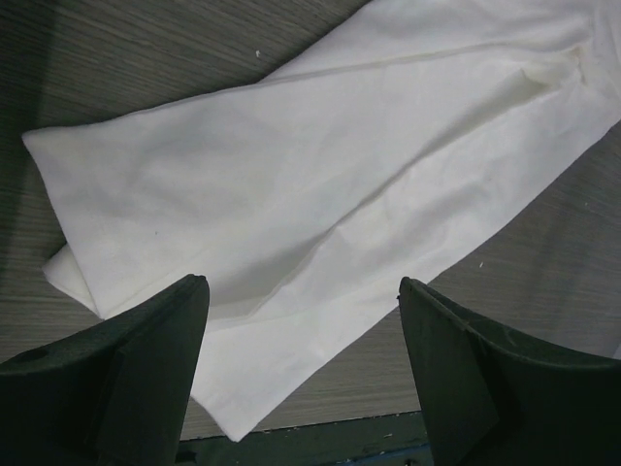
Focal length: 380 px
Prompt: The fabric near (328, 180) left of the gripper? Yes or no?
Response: no

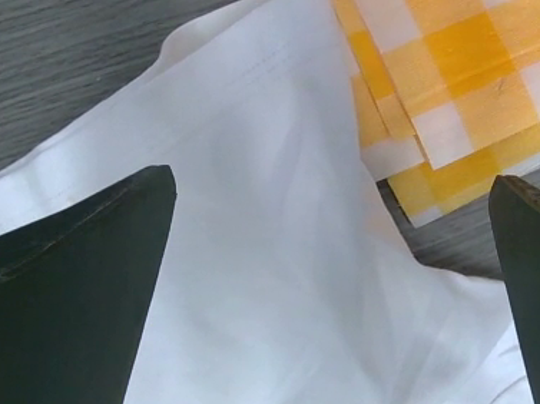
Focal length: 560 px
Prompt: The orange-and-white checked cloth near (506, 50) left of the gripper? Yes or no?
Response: no

